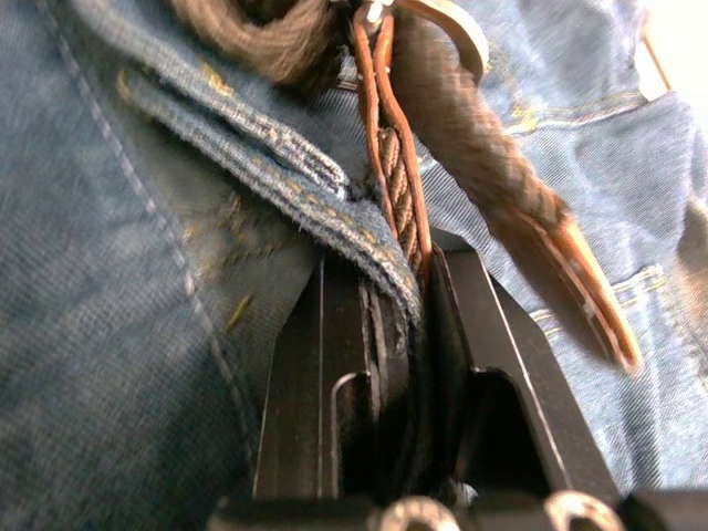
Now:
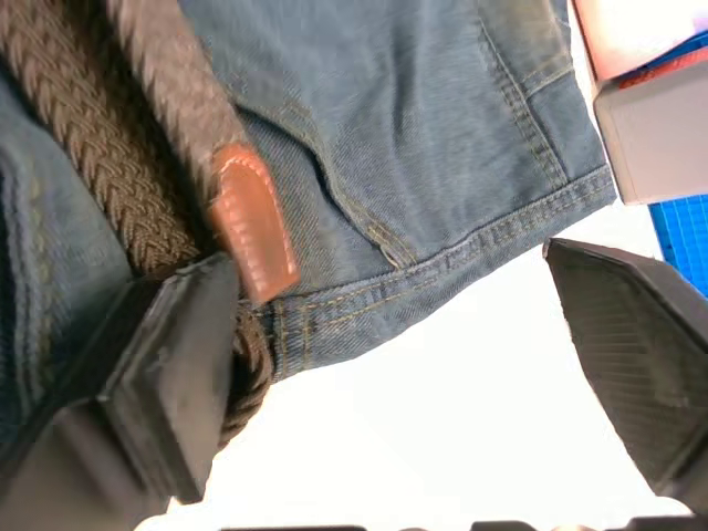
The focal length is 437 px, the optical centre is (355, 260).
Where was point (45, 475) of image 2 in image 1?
on the gripper
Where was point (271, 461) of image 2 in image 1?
out of view
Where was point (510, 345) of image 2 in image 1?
out of view
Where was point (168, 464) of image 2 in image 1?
on the gripper
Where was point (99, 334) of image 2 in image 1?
on the gripper
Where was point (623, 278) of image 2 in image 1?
on the gripper
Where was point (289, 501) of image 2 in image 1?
out of view
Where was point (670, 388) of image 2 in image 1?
on the gripper
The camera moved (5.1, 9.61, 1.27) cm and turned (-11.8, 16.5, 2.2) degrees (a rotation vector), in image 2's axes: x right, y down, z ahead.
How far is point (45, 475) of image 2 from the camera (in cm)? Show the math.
Same point in image 1: it moves with the camera, so can't triangulate
Depth ≈ 5.4 cm
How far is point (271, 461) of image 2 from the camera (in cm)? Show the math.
Same point in image 1: out of view, so can't triangulate
Depth ≈ 12.5 cm
